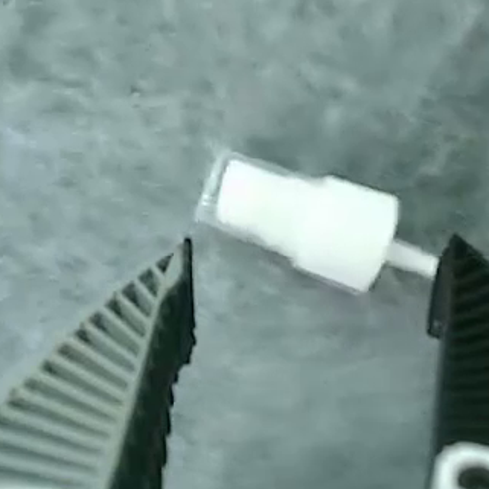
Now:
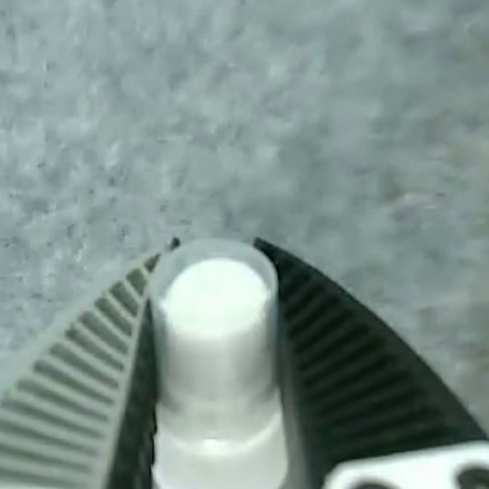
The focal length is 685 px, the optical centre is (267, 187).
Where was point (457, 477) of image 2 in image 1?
on the gripper
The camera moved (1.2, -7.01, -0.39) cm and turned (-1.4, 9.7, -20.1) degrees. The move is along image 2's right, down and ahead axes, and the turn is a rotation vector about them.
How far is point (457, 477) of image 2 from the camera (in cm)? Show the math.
In image 1: it moves with the camera, so can't triangulate
Estimated depth ≈ 7.7 cm
